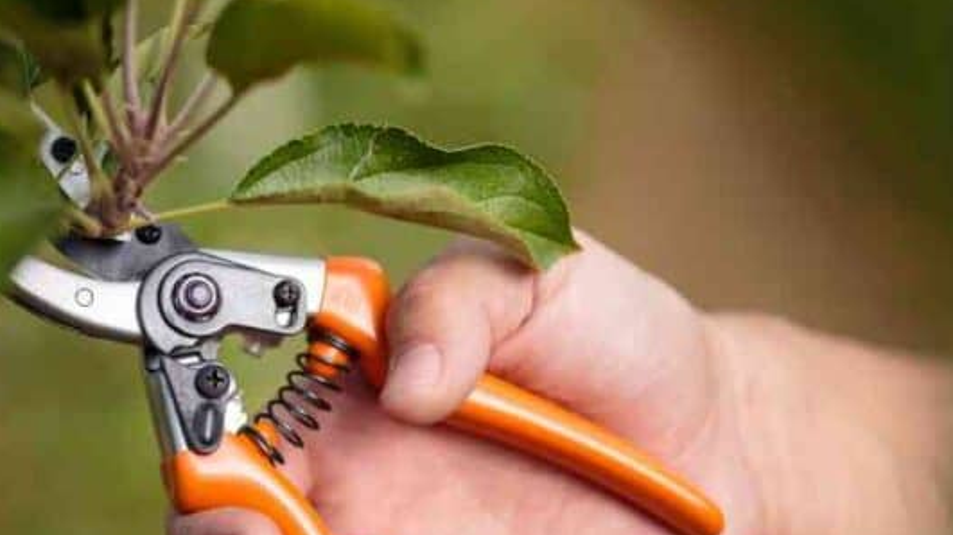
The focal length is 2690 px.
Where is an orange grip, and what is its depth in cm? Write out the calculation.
Pixel: (519, 412)
Edge pixels: (327, 295), (718, 534)
Size in pixels = sqrt((718 - 327)**2 + (534 - 295)**2) = 458 px
Actual size ~ 12.2 cm
Depth = focal length * actual size / size in pixels = 2690 * 12.2 / 458 = 71.7 cm
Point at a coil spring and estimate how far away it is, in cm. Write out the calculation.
Pixel: (302, 395)
Edge pixels: (262, 455), (343, 338)
Size in pixels = sqrt((343 - 262)**2 + (455 - 338)**2) = 142 px
Actual size ~ 3.7 cm
Depth = focal length * actual size / size in pixels = 2690 * 3.7 / 142 = 70.1 cm
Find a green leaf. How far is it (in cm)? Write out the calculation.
Pixel: (419, 185)
Edge pixels: (257, 164), (566, 212)
Size in pixels = sqrt((566 - 257)**2 + (212 - 164)**2) = 313 px
Actual size ~ 7.2 cm
Depth = focal length * actual size / size in pixels = 2690 * 7.2 / 313 = 61.9 cm
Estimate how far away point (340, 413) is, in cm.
79.5
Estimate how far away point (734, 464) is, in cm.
81.9
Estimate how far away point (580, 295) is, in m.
0.760
